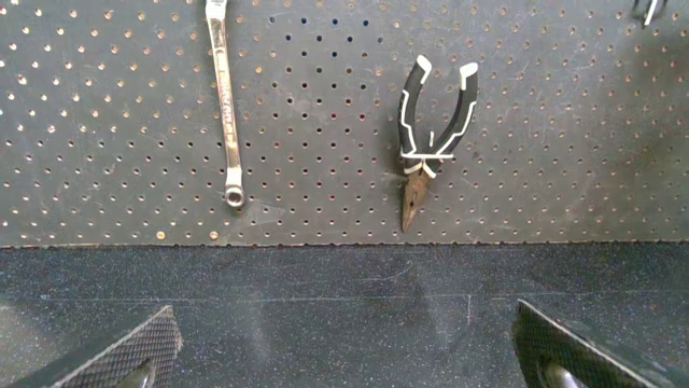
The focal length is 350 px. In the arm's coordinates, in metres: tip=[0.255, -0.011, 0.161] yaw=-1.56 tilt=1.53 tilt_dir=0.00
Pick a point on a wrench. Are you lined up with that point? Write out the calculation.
Wrench: pixel (223, 98)
Spot straight below the gripper: below the picture
Offset right in the picture ≈ -0.111 m
Offset up in the picture ≈ 0.225 m
Picture right, in the arm's axes = (cos(yaw), sin(yaw)) = (cos(-1.56), sin(-1.56)) = (0.011, -1.000)
Picture up, in the arm's axes = (-sin(yaw), cos(yaw)) = (1.000, 0.011)
Move = offset right × picture right + offset up × picture up = -0.111 × (0.011, -1.000) + 0.225 × (1.000, 0.011) = (0.224, 0.113) m
Target = tip + move = (0.255, -0.011) + (0.224, 0.113) = (0.479, 0.102) m
Length of the move = √(0.224² + 0.113²) = 0.251 m
Lined up (within 0.02 m)? 0.251 ≥ 0.02, so no
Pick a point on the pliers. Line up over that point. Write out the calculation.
Pliers: pixel (412, 198)
Spot straight below the gripper: below the picture
Offset right in the picture ≈ 0.064 m
Offset up in the picture ≈ 0.227 m
Picture right, in the arm's axes = (cos(yaw), sin(yaw)) = (cos(-1.56), sin(-1.56)) = (0.011, -1.000)
Picture up, in the arm's axes = (-sin(yaw), cos(yaw)) = (1.000, 0.011)
Move = offset right × picture right + offset up × picture up = 0.064 × (0.011, -1.000) + 0.227 × (1.000, 0.011) = (0.228, -0.062) m
Target = tip + move = (0.255, -0.011) + (0.228, -0.062) = (0.483, -0.073) m
Length of the move = √(0.228² + (-0.062)²) = 0.236 m
Lined up before moving (within 0.02 m)? 0.236 ≥ 0.02, so no
